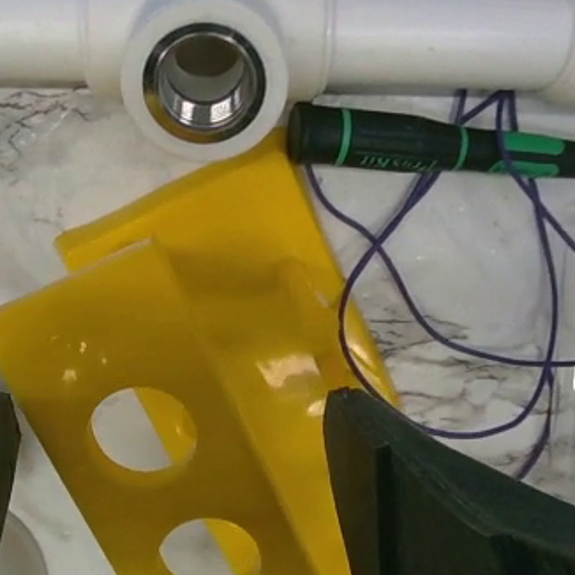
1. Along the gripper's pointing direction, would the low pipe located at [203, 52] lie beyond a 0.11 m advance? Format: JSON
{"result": false}
